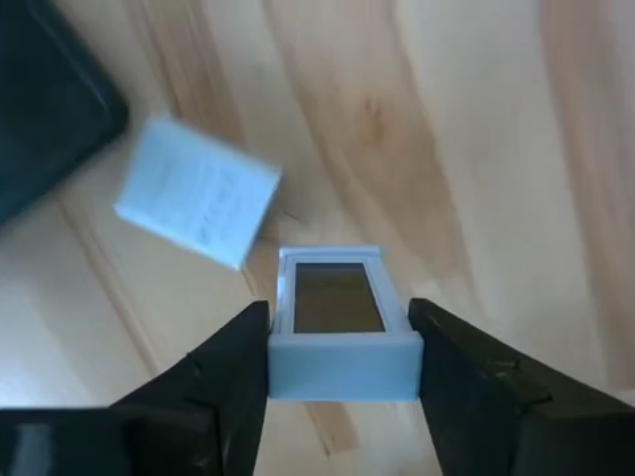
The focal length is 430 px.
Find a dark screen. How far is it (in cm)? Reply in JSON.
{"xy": [338, 311], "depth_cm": 10.5}
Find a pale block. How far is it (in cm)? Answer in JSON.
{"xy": [196, 192], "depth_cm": 13.9}
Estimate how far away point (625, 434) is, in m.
0.04
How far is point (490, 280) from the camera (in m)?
0.18
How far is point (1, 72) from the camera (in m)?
0.15
